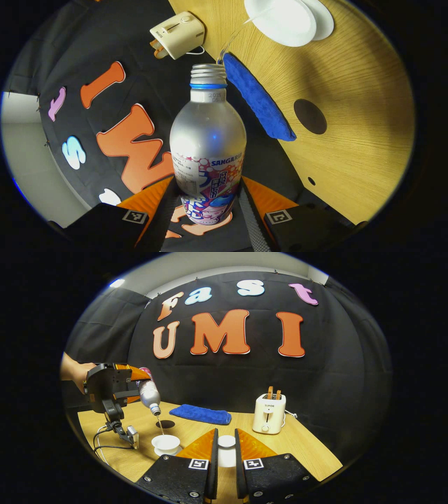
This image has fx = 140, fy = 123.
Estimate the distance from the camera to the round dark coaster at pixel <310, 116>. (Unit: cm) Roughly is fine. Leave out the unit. 24
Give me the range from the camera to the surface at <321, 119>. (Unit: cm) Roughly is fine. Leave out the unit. 21
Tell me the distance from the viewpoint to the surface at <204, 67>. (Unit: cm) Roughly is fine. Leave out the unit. 9
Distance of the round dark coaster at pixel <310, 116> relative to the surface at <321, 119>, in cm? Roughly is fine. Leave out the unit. 3
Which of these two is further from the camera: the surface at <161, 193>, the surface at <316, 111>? surface at <316, 111>
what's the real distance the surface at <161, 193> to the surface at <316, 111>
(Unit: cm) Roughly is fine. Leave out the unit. 27
